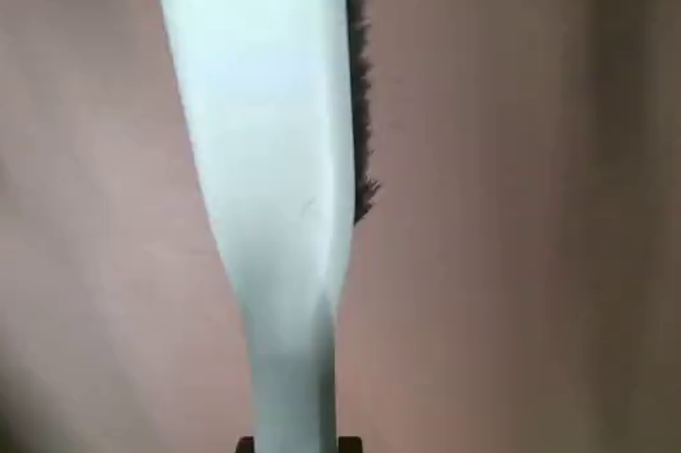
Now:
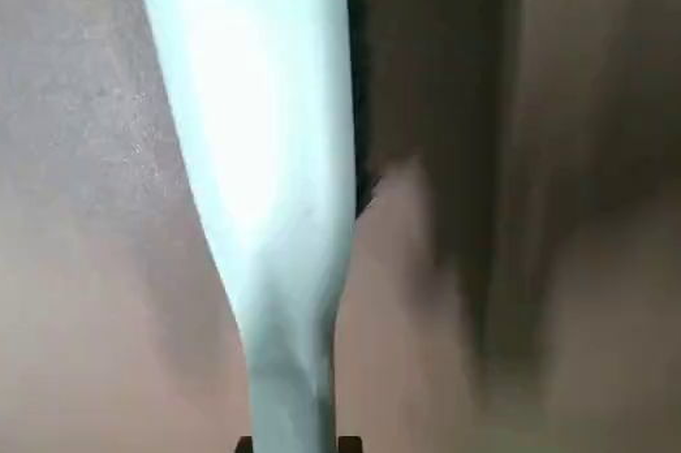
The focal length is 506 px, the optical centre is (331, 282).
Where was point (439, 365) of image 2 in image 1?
[494, 381]
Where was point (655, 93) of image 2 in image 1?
[551, 259]
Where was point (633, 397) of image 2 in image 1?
[590, 378]
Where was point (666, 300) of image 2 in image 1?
[586, 330]
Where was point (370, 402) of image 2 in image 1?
[463, 409]
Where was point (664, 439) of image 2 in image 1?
[614, 397]
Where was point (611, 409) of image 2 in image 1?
[582, 387]
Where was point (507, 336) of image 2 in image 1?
[522, 360]
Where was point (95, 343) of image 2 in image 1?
hidden
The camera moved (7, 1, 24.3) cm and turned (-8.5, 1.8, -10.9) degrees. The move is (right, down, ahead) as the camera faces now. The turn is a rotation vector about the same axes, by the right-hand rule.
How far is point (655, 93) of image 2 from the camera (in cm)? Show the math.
Same point in image 1: (551, 259)
Lens distortion: small
Without the rotation = (551, 259) rotated by (8.5, -1.8, 10.9) degrees = (542, 225)
Shift in y = 225 - 93 = 132 px
Pixels from centre = 225 - 282 = -57 px
Depth = (focal length × move down - pixels from centre × move ahead) / shift = (506 × 1 - (-57) × 24.3) / 132 = (506 - (-1385.1)) / 132 = 1891.1 / 132 = 14.3 cm
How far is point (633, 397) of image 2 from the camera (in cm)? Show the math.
Same point in image 1: (590, 378)
Lens distortion: small
Without the rotation = (590, 378) rotated by (8.5, -1.8, 10.9) degrees = (550, 345)
Shift in x = 550 - 633 = -83 px
Pixels from centre = 550 - 331 = 219 px
Depth = (focal length × move right - pixels from centre × move ahead) / shift = (506 × 7 - 219 × 24.3) / (-83) = (3542 - 5321.7) / (-83) = -1779.7 / (-83) = 21.4 cm
